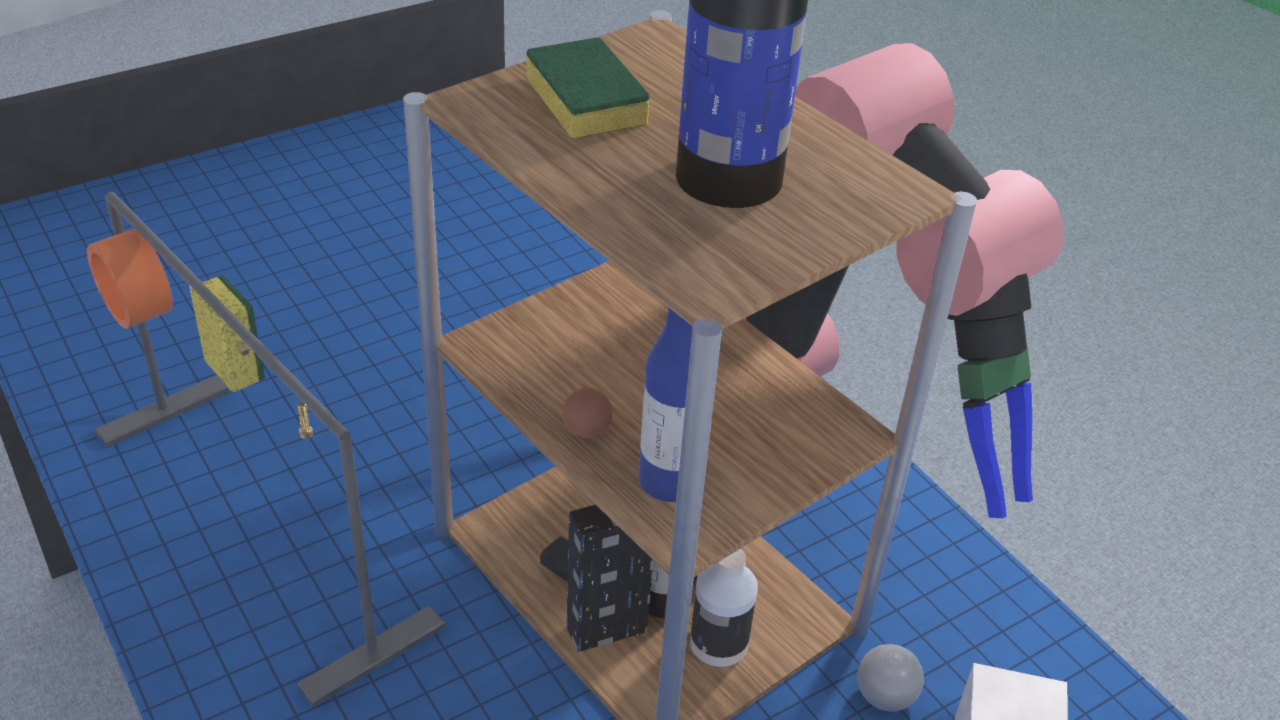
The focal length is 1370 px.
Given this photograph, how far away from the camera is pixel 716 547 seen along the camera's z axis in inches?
46.47

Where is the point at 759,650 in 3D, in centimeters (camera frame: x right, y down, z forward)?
(12.6, 30.6, 143.9)

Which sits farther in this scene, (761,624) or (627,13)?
(627,13)

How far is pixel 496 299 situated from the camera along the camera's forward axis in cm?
187.8

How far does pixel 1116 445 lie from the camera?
112.29 inches

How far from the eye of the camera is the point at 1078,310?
319.3cm

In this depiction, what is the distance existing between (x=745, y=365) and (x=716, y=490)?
0.580 feet

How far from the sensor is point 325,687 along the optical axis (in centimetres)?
137.5

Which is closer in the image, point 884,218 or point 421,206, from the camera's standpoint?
point 884,218

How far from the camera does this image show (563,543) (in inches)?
59.36

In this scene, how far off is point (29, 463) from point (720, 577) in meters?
1.435

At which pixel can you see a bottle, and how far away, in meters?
[723,611], 1.363 meters

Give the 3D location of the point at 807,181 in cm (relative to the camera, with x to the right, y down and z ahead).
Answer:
(13.7, -14.6, 112.0)

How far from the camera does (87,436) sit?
5.386 feet

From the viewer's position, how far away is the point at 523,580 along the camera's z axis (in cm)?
149.5

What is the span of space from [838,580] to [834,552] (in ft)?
0.135

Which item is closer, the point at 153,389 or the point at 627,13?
the point at 153,389

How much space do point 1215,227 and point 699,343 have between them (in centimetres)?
290.6

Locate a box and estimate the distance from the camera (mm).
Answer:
(605, 581), 1366 mm
